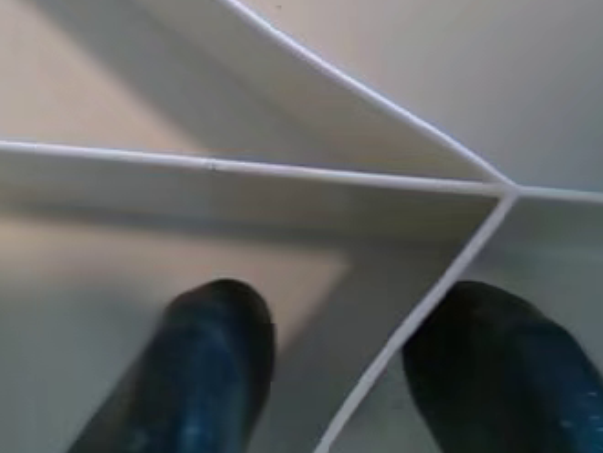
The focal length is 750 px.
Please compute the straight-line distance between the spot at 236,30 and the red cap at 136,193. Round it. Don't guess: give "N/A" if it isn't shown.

N/A

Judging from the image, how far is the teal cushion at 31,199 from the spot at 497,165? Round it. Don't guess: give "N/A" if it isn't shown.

N/A

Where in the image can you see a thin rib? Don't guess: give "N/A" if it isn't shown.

401,337

